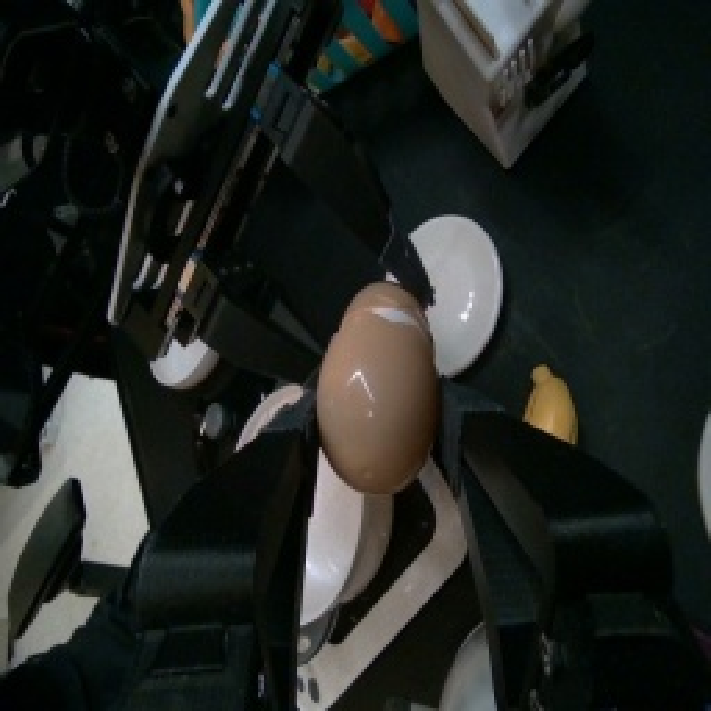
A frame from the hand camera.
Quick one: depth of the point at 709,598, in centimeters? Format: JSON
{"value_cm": 23.9}
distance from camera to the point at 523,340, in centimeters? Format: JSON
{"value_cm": 32.3}
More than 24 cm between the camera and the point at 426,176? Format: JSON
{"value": true}
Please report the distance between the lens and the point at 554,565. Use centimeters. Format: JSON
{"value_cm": 7.2}
